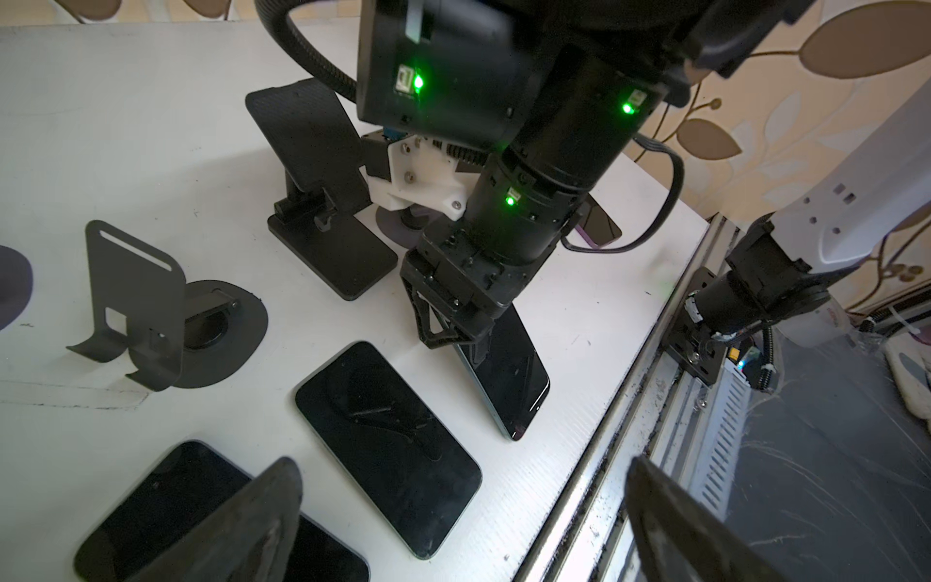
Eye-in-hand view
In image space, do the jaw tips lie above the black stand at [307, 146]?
Nope.
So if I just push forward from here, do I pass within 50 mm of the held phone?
Nope.
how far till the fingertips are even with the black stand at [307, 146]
200 mm from the fingertips.
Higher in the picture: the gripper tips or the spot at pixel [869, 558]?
In the picture, the gripper tips appear higher than the spot at pixel [869, 558].
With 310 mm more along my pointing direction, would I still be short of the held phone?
Nope.
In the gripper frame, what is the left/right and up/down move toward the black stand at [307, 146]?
It's 114 mm to the left and 69 mm up in the gripper's frame.
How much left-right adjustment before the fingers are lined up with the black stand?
Probably 114 mm to the left.
